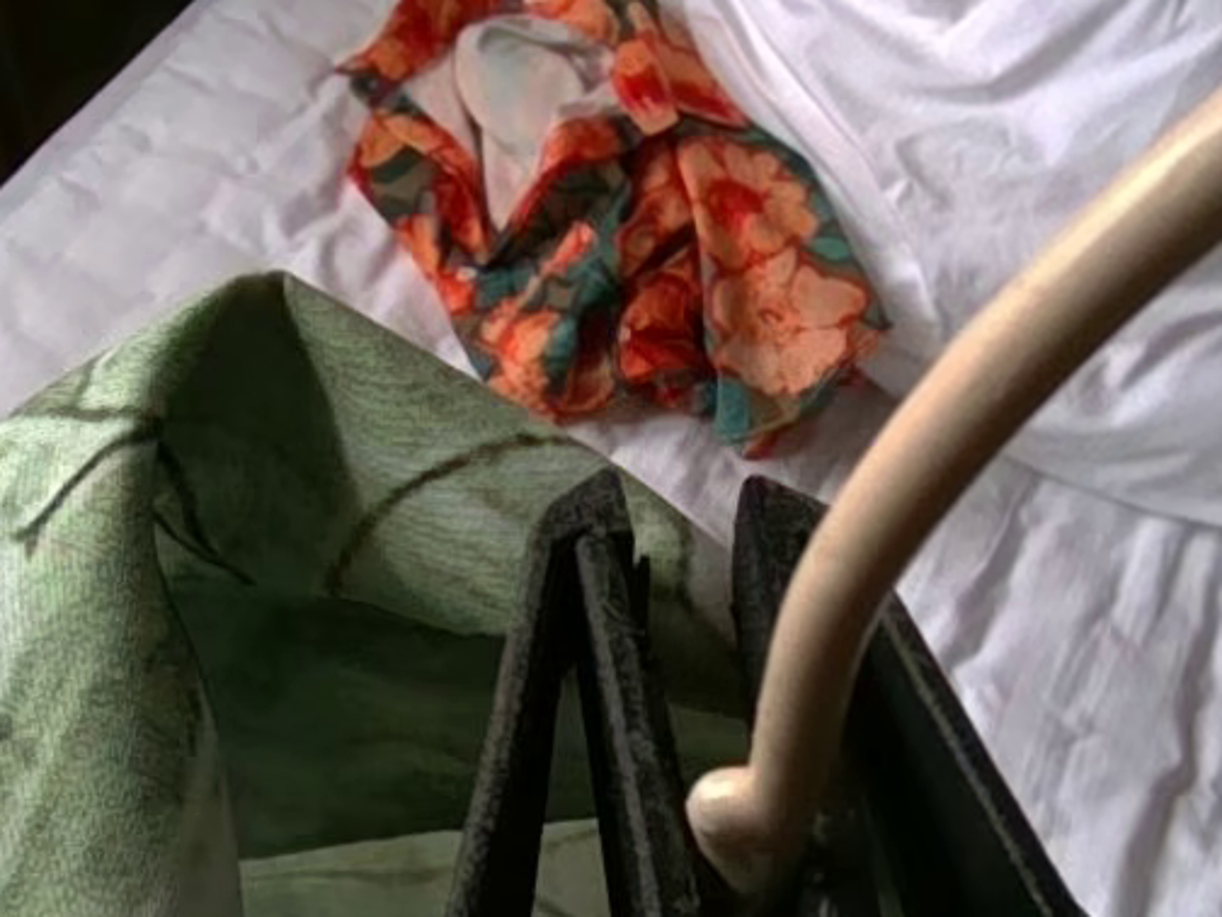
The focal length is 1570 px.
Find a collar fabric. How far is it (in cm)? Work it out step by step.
Location: (617, 221)
Endpoints: (459, 332), (721, 91)
Apparent span = √((721 - 459)² + (332 - 91)²) = 356 px
Real span ≈ 22.7 cm
Depth = focal length · real span / apparent span = 1570 · 22.7 / 356 = 100.1 cm
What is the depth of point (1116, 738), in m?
0.874
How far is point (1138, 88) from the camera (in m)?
0.855
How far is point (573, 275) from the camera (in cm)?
94.0
